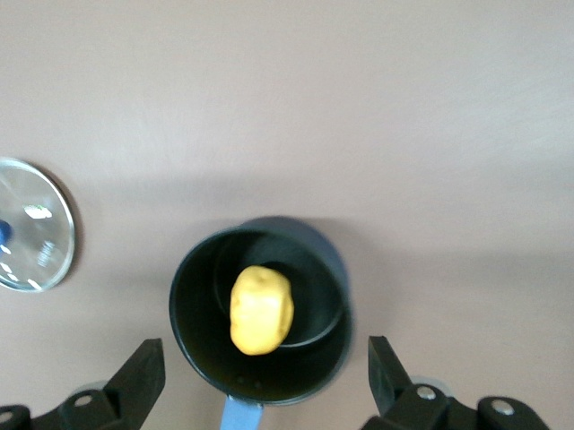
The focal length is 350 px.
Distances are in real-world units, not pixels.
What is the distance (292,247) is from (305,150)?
105mm

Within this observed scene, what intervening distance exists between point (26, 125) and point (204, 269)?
0.978 feet

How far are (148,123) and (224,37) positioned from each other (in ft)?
0.419

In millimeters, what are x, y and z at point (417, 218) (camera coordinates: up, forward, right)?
(-2, 351, 130)

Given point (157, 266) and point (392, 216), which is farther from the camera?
point (157, 266)

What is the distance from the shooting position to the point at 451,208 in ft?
1.124

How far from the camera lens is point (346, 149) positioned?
35.5cm

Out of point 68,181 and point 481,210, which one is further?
point 68,181

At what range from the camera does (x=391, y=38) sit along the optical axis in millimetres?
330

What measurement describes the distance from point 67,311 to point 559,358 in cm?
58.1

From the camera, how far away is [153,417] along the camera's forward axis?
462mm

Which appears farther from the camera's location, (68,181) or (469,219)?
(68,181)

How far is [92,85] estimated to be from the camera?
0.401 metres

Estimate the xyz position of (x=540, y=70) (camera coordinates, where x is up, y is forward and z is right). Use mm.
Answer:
(131, 308, 225)

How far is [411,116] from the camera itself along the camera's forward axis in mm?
337

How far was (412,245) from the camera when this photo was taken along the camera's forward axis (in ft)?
1.169

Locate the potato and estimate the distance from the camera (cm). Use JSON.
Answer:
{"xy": [261, 309], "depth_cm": 32.4}

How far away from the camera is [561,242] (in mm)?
326

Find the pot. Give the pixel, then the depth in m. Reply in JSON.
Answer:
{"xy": [197, 313], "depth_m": 0.358}
